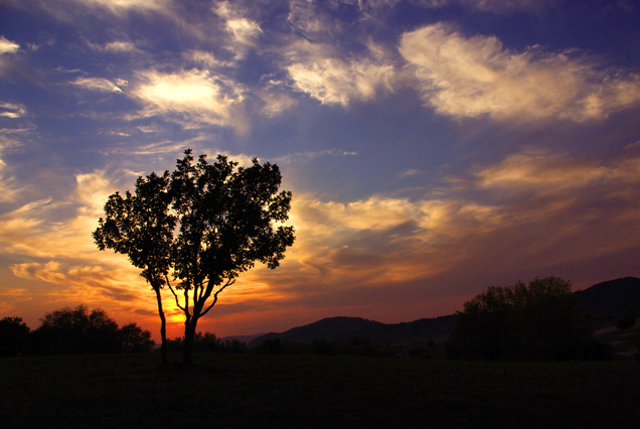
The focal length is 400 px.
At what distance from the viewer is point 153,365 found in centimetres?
3642

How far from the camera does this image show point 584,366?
113 feet

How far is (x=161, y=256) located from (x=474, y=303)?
6534cm

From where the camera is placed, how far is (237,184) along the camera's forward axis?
34.0m

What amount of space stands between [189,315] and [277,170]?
14.4 meters

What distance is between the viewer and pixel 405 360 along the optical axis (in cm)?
4595

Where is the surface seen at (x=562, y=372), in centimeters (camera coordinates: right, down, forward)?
(1797, 1171, 3048)

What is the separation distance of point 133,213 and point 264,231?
11.1 m

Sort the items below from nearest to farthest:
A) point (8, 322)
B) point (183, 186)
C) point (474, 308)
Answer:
1. point (183, 186)
2. point (8, 322)
3. point (474, 308)

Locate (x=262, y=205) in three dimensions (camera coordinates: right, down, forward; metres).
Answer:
(-5.10, -0.76, 34.86)

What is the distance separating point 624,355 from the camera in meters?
57.7

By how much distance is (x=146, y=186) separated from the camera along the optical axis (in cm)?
3309

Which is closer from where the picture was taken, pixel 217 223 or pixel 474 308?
pixel 217 223

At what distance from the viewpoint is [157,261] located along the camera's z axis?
110 feet

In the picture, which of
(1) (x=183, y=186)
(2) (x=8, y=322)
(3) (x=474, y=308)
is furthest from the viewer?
(3) (x=474, y=308)

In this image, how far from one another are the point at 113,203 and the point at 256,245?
1242 centimetres

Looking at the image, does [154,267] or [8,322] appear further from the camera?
[8,322]

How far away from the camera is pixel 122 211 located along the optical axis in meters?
33.5

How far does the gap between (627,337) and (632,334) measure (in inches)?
111

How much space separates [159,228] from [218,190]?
5.87 m

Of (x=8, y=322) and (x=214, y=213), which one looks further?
(x=8, y=322)

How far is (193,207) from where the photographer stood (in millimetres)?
33306

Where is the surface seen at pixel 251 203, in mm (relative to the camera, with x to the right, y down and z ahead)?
(-5931, -912, 34088)
